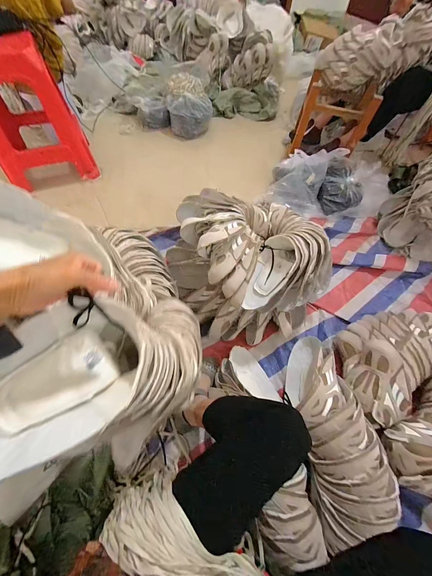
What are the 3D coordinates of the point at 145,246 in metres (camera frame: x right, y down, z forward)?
(-0.234, -0.137, 0.796)

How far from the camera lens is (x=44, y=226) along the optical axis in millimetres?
344

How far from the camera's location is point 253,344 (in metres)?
0.811

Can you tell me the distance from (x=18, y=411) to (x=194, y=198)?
0.738 m

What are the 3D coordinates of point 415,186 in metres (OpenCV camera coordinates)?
(0.816, -0.415, 0.978)

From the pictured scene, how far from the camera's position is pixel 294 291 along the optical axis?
0.752m

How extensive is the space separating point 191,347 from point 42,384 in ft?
0.860

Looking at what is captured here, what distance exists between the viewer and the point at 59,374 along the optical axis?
0.315 meters

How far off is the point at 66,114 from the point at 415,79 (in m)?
1.602

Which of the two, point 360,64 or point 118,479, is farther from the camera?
point 360,64

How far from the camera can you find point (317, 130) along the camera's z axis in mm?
1291

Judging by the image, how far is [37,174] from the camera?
1.091 m

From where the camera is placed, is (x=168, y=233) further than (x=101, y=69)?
No

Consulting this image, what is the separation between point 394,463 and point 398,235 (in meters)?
0.902

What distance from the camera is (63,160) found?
44.48 inches

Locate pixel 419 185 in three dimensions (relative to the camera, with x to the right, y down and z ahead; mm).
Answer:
(810, -410, 954)

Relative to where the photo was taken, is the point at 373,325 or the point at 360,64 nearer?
the point at 373,325

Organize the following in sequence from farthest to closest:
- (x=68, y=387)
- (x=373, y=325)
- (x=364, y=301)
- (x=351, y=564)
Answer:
(x=364, y=301) > (x=373, y=325) > (x=351, y=564) > (x=68, y=387)

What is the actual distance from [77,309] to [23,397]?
11.7 cm

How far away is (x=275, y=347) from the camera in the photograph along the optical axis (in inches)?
32.52

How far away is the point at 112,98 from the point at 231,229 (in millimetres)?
1440

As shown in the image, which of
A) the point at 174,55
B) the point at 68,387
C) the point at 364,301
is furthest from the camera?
the point at 174,55

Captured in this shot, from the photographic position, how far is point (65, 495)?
54.0 cm
